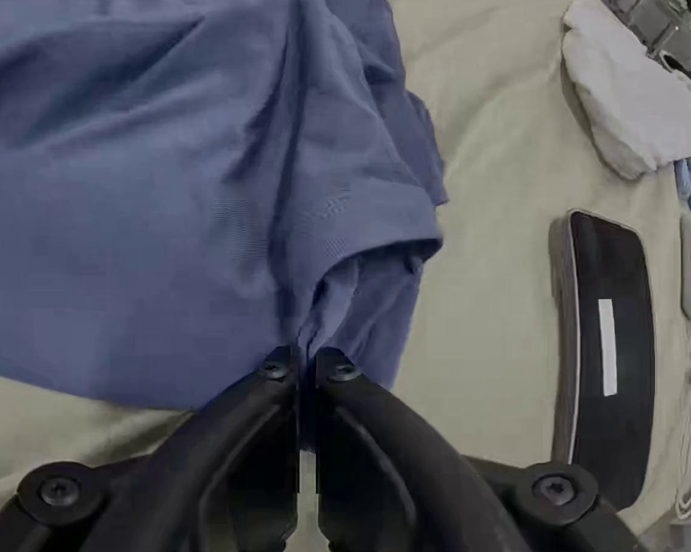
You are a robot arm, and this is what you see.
How much further away from here is point (526, 6) than point (78, 164)?
Answer: 0.157 metres.
How much further away from here is point (446, 244) than point (333, 272)?
Answer: 0.036 metres.
How much further away from here is point (506, 281) than point (241, 201)?
Answer: 0.035 metres.
Estimate the distance between the camera and point (289, 172).
Answer: 0.121 metres.
